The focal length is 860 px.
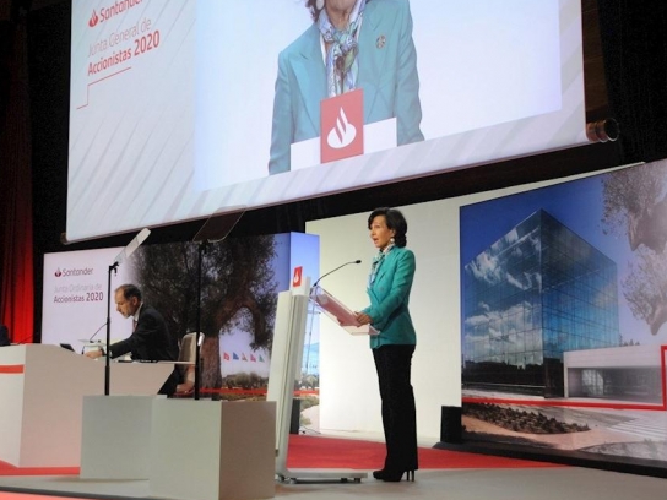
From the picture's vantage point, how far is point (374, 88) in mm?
5509

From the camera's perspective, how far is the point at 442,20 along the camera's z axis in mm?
5212

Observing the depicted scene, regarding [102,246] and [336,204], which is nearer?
[336,204]

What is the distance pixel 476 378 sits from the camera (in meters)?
6.38

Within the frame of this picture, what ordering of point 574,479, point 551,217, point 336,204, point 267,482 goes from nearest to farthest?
point 267,482 → point 574,479 → point 551,217 → point 336,204

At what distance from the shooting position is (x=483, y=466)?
510cm

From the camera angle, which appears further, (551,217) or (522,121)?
(551,217)

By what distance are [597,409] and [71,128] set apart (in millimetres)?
5743

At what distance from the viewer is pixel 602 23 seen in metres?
5.09

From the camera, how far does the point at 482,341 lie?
20.8 feet

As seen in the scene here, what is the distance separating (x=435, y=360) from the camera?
694cm

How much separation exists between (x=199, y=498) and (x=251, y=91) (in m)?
3.85

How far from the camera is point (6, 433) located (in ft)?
15.7

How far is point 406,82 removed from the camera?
5352 millimetres

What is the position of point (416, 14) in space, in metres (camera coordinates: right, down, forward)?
(0.51, -1.46, 5.37)

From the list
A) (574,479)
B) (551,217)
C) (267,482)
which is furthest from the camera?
(551,217)

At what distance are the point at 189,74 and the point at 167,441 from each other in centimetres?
434

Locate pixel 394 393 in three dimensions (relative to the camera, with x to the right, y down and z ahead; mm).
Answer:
(272, 649, 3893)

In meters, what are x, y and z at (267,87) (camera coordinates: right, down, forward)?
(-0.48, -1.19, 6.30)

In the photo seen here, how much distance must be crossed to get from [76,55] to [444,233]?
13.8ft

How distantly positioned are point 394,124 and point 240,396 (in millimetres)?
3345

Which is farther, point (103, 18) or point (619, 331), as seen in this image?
point (103, 18)

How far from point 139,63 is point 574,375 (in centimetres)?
464
